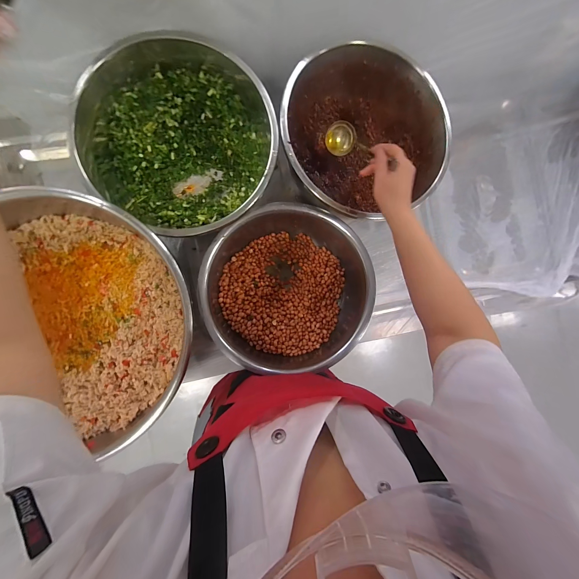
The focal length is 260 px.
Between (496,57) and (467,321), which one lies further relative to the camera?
(496,57)

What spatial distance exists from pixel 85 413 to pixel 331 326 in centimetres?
50.6

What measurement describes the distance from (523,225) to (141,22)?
0.992 m

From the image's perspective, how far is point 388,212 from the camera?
0.404 metres

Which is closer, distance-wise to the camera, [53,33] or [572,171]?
[53,33]

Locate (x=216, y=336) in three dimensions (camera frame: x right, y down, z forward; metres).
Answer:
(-0.144, 0.093, 0.505)

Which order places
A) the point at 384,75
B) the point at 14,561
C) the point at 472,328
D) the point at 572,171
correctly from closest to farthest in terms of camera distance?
1. the point at 14,561
2. the point at 472,328
3. the point at 384,75
4. the point at 572,171

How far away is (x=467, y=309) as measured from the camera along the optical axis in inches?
13.79

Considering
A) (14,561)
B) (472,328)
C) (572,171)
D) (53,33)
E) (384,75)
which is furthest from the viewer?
(572,171)

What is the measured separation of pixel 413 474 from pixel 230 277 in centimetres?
46.8

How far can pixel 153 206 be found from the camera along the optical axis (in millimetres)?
546

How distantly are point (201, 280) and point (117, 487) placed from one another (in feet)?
1.161

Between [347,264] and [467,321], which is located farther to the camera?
[347,264]

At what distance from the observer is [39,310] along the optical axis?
47.9cm

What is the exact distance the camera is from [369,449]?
0.779 ft

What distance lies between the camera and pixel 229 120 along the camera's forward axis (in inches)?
21.60

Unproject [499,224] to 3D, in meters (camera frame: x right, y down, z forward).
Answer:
(0.575, -0.177, 0.701)

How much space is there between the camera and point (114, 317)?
495mm

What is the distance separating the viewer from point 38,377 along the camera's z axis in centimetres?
22.0

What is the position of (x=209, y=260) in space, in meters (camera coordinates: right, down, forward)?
(-0.161, -0.059, 0.516)

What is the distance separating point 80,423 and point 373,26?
3.063 ft

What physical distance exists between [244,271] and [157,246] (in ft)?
0.666

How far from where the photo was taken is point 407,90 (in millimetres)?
549
